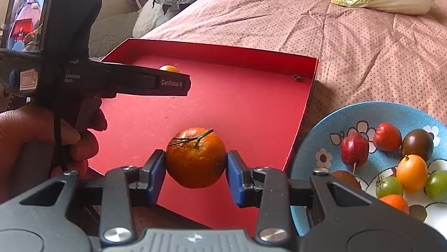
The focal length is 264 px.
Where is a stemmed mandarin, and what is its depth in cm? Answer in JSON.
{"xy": [196, 157], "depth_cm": 12.5}
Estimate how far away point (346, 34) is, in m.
0.37
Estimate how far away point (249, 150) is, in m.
0.27
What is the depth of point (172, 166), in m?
0.13
